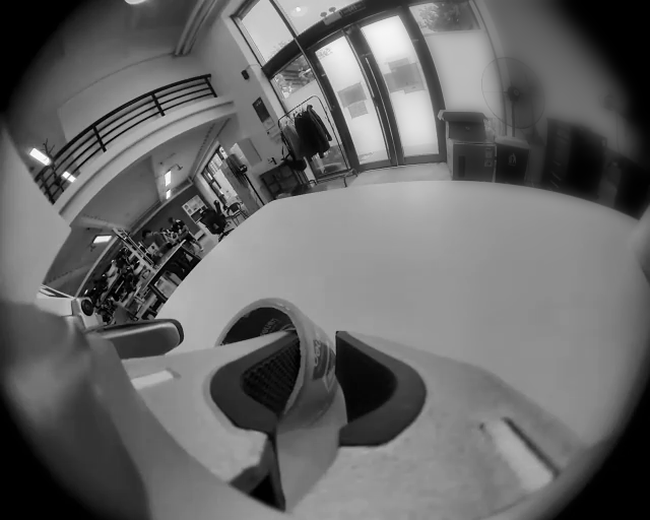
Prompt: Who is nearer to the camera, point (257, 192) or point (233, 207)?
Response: point (257, 192)

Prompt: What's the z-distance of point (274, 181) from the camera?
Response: ~3.29 metres

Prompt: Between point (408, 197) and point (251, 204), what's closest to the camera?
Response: point (408, 197)

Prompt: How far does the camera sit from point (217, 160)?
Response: ~4.05 metres

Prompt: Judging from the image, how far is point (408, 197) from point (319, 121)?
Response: ~2.67 metres

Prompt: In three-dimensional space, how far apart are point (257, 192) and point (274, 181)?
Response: ~0.52 metres

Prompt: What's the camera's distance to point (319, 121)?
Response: ~1.94 metres

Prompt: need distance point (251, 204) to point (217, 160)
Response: ~2.42 metres

